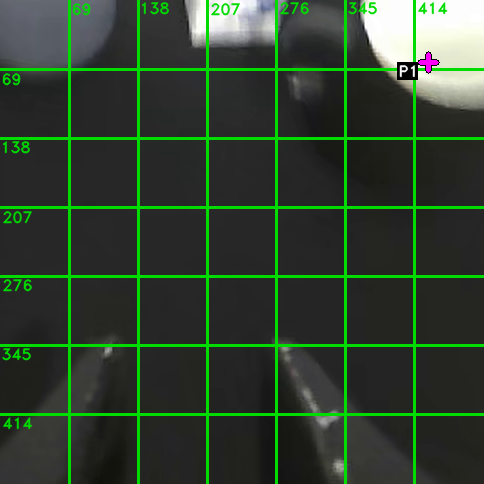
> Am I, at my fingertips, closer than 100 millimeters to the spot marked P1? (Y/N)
N
